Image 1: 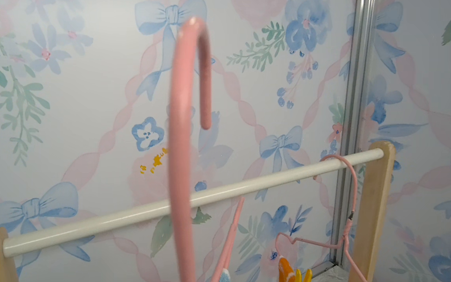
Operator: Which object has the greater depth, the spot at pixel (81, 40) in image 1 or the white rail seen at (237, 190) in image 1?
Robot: the spot at pixel (81, 40) in image 1
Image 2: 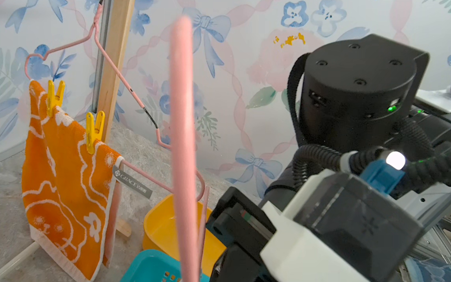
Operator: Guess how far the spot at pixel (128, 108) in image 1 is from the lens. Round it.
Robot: 45 centimeters
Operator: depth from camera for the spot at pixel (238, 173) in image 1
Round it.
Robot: 63 centimeters
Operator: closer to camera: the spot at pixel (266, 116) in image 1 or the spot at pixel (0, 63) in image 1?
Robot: the spot at pixel (0, 63) in image 1
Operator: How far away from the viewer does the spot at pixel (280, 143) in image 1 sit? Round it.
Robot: 68 centimeters
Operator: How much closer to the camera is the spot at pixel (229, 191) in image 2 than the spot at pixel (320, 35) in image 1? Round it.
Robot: 51 centimeters
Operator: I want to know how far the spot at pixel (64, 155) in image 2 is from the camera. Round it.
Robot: 37 centimeters
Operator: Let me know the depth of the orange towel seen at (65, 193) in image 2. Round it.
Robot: 39 centimeters
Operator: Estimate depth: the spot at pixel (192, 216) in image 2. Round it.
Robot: 6 centimeters
